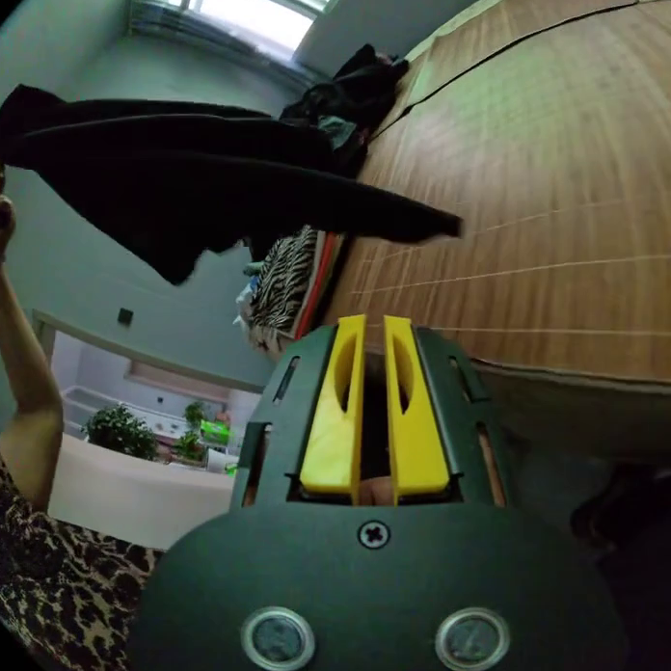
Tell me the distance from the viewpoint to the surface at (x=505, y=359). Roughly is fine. The camera is 11 inches from the surface at (x=505, y=359).
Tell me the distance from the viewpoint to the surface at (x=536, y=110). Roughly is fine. The camera is 12 inches from the surface at (x=536, y=110).
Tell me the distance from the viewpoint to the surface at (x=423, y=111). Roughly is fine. The camera is 27 inches from the surface at (x=423, y=111).
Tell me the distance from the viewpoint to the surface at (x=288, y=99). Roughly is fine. The camera is 93 inches from the surface at (x=288, y=99).
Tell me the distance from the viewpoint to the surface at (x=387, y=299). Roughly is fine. The camera is 21 inches from the surface at (x=387, y=299).
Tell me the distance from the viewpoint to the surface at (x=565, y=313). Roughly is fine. The camera is 9 inches from the surface at (x=565, y=313).
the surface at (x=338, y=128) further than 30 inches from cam Yes
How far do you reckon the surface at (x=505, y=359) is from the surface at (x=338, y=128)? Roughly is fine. 48 inches
